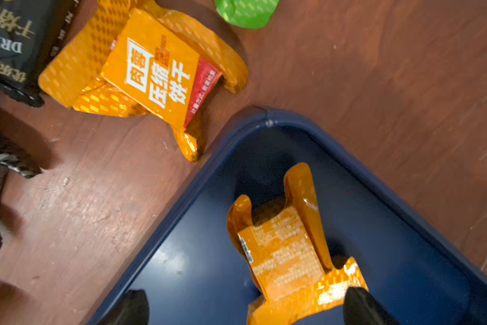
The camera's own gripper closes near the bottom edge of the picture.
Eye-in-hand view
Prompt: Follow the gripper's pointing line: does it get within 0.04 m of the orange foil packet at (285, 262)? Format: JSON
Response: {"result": true}

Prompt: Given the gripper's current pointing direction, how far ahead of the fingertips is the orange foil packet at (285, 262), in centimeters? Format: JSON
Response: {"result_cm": 3.2}

